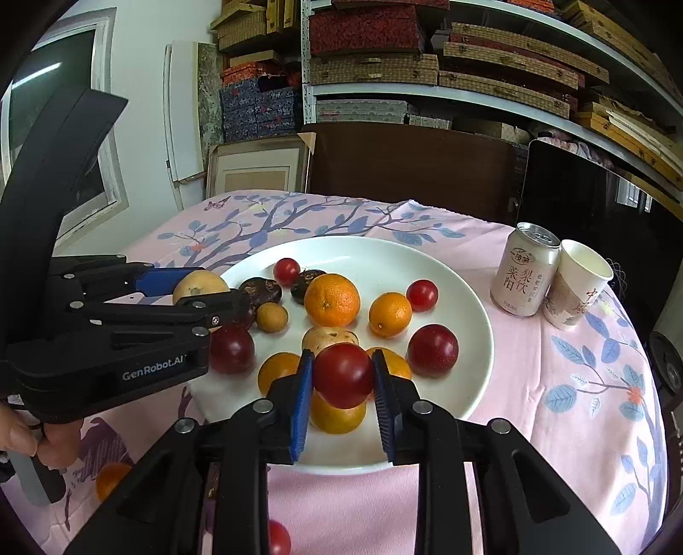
Operator: Is pixel (368, 298) more distant from the camera than 450 mm?
Robot: No.
Operator: Is pixel (377, 487) more distant from the camera than 99 mm?
Robot: Yes.
Operator: Is pixel (480, 282) more distant from the camera than 200 mm?
Robot: Yes.
Operator: Is pixel (337, 445) more distant from the camera than 80 mm?
Robot: Yes.
Operator: Is pixel (526, 196) more distant from the camera than 1000 mm?
Robot: No.
